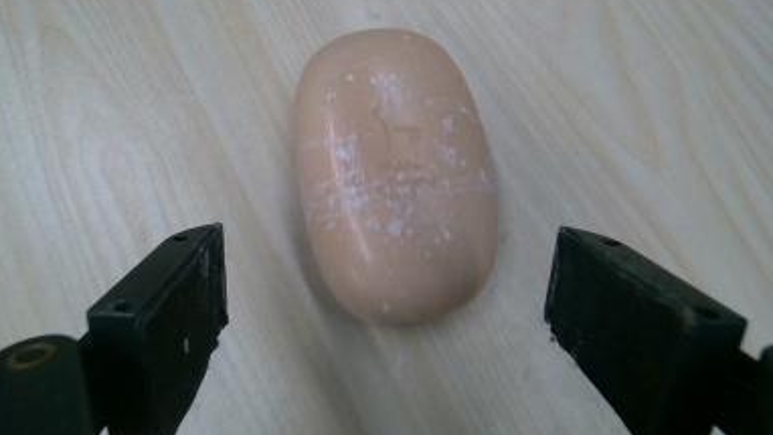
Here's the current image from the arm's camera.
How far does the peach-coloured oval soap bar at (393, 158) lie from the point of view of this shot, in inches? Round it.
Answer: 5
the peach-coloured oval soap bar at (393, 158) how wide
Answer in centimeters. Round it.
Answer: 5
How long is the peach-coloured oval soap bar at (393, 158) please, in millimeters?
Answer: 88
